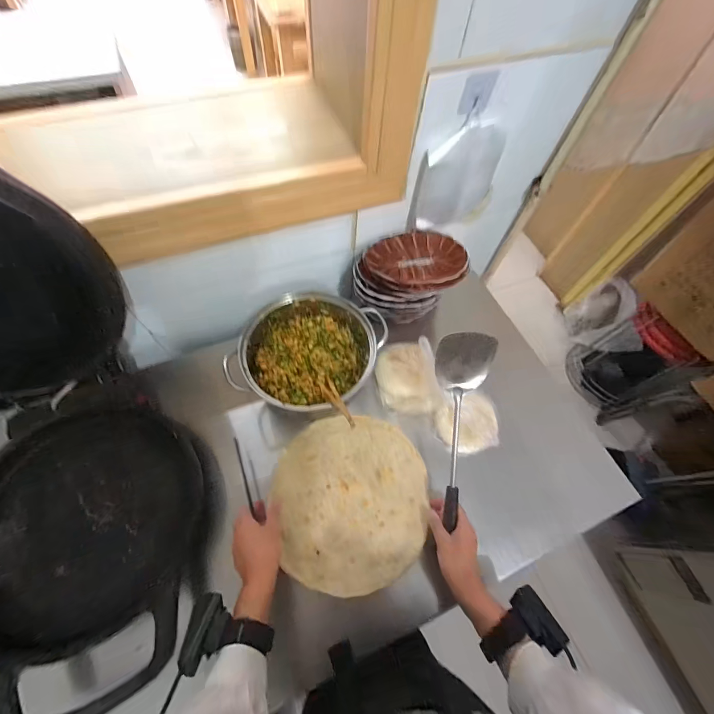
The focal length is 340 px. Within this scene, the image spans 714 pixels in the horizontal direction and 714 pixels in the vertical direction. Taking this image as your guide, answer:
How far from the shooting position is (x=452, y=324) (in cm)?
91.9

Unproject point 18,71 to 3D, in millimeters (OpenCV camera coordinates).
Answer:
(-1288, -1088, 1293)

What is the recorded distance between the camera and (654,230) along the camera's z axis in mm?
1427

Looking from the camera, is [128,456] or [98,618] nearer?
[98,618]

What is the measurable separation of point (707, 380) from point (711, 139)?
0.800m

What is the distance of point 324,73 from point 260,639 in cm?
89.0

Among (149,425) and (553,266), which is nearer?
(149,425)

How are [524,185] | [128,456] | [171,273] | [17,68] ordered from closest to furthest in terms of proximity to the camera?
1. [128,456]
2. [171,273]
3. [524,185]
4. [17,68]

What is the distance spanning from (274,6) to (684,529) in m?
2.964

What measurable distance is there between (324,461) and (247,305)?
414 mm

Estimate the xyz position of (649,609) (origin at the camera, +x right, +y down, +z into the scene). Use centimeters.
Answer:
(95.4, 82.6, 110.9)

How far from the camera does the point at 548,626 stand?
1.413ft

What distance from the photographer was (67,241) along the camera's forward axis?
47.1 centimetres

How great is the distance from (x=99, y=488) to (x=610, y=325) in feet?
6.446

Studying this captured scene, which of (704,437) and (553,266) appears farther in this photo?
(553,266)

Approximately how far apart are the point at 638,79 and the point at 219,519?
59.58 inches

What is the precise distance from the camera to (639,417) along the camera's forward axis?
1.536 meters

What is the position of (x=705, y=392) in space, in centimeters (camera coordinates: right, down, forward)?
(123.2, 12.5, 120.0)

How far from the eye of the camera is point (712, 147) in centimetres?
112.4

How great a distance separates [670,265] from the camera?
3.749ft

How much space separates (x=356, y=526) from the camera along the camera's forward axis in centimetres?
56.0

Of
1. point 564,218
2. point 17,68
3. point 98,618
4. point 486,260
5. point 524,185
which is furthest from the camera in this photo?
point 564,218

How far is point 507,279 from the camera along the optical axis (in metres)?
2.235
